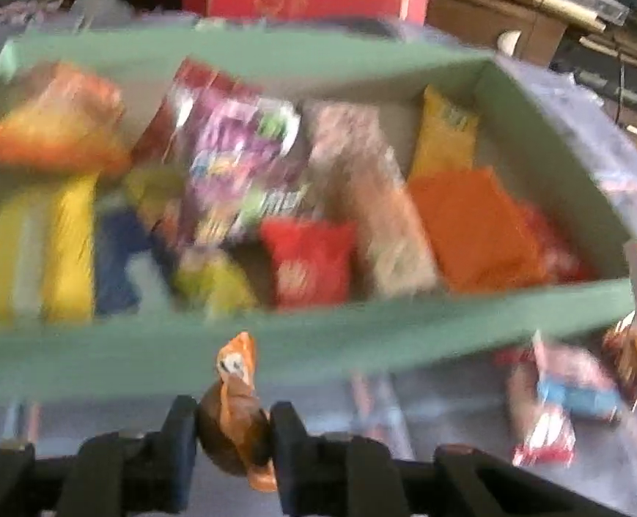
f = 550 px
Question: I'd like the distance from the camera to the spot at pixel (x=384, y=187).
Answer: 30.2 cm

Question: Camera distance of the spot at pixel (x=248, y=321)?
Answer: 20.0 cm

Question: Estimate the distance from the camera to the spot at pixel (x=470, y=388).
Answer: 27.0 cm

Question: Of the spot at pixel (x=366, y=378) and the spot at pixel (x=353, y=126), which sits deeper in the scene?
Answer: The spot at pixel (x=353, y=126)

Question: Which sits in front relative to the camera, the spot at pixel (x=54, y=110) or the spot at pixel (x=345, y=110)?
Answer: The spot at pixel (x=54, y=110)

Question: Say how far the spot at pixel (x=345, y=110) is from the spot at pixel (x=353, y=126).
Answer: 1.6 cm

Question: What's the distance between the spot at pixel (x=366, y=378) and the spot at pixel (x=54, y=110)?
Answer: 21.8 cm

